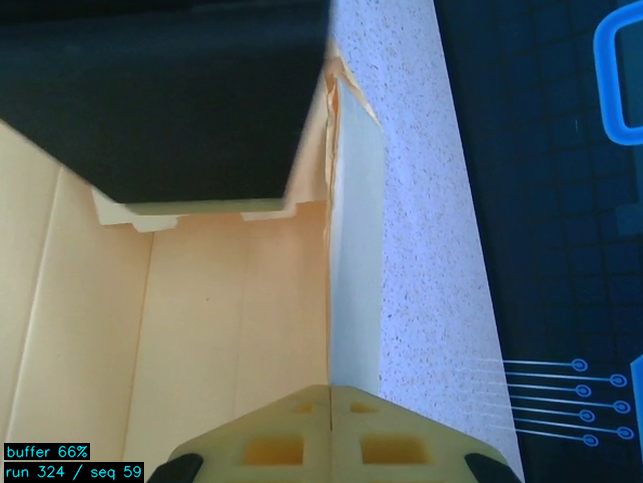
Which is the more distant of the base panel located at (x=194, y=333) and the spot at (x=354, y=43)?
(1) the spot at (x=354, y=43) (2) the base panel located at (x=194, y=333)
1
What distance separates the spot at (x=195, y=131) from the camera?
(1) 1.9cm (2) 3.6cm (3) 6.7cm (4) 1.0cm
3
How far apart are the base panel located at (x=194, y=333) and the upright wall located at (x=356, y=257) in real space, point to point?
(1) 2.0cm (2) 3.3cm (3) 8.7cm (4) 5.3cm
3
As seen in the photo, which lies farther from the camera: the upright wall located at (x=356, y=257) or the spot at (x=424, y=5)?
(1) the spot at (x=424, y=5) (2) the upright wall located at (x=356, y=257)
1
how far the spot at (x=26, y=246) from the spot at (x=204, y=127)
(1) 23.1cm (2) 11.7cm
2
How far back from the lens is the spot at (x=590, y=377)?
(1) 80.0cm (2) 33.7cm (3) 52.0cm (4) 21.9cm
3
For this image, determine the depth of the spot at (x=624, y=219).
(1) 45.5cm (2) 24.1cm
1
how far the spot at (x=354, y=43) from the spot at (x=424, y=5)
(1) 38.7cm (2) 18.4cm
2
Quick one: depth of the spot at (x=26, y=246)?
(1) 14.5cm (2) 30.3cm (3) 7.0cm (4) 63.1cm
1
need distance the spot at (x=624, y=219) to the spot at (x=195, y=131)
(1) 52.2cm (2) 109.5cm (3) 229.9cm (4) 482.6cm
1
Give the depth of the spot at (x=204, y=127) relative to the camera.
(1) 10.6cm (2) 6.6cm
2
